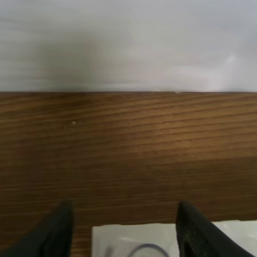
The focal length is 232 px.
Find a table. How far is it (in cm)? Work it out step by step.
Pixel: (212, 178)
Edge pixels: (128, 93), (128, 223)
Apparent size = 223 - 93 = 130 px
Real size ≈ 13.6 cm
Depth = focal length * real size / apparent size = 232 * 13.6 / 130 = 24.3 cm
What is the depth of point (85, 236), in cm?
19.4
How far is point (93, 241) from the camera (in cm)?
19.3
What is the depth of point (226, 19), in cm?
18.2
